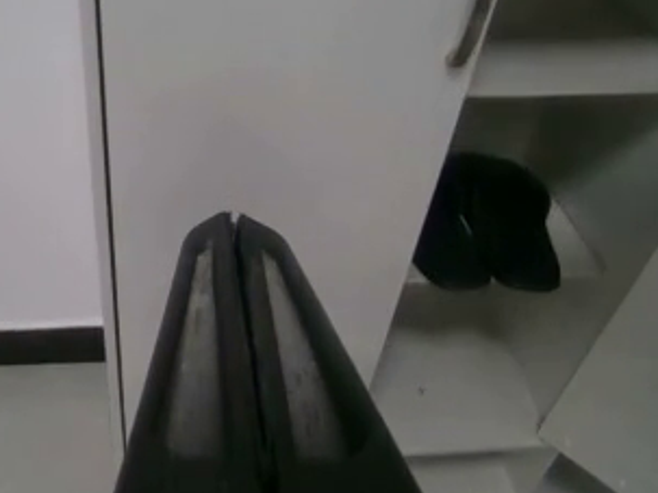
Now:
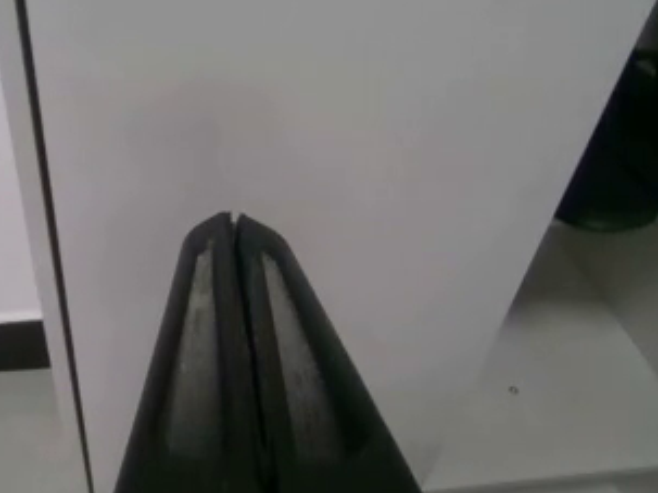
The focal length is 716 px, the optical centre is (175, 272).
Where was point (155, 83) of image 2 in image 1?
[184, 225]
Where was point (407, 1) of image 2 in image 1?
[311, 190]
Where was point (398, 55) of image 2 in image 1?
[309, 213]
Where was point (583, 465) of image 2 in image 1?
[461, 442]
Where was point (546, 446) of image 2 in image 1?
[438, 428]
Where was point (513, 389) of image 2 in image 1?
[421, 389]
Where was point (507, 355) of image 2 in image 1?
[420, 365]
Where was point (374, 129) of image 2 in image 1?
[299, 245]
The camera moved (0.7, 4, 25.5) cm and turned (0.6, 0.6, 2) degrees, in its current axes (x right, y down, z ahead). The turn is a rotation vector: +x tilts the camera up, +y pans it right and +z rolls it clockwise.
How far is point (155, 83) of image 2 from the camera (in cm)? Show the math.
In image 1: (184, 225)
Lens distortion: small
With the camera's turn undone = (184, 225) rotated by (-0.6, -0.6, -2) degrees = (175, 232)
Parallax in y = 232 - 83 = 149 px
Pixels from centre = 232 - 272 = -40 px
Depth = (focal length · move down - pixels from centre · move ahead) / parallax = (716 · 4 - (-40) · 25.5) / 149 = (2864 - (-1020)) / 149 = 3884 / 149 = 26.1 cm
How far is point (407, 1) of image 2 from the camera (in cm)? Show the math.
In image 1: (311, 190)
Lens distortion: small
With the camera's turn undone = (311, 190) rotated by (-0.6, -0.6, -2) degrees = (300, 193)
Parallax in y = 193 - 1 = 192 px
Pixels from centre = 193 - 272 = -79 px
Depth = (focal length · move down - pixels from centre · move ahead) / parallax = (716 · 4 - (-79) · 25.5) / 192 = (2864 - (-2014.5)) / 192 = 4878.5 / 192 = 25.4 cm
